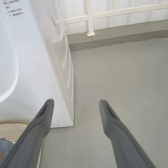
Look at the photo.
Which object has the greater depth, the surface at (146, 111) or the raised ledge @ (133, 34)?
The raised ledge @ (133, 34).

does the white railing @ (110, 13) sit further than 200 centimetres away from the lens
Nope.

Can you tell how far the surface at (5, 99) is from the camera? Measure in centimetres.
About 33.8 centimetres.

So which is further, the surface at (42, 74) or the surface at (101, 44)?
The surface at (101, 44).

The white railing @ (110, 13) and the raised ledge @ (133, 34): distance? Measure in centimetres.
About 25.7 centimetres.

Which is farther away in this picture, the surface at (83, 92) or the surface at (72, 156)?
The surface at (83, 92).

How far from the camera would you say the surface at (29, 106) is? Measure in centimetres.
About 36.9 centimetres.

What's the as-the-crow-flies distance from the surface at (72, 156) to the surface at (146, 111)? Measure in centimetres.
About 35.4 centimetres.

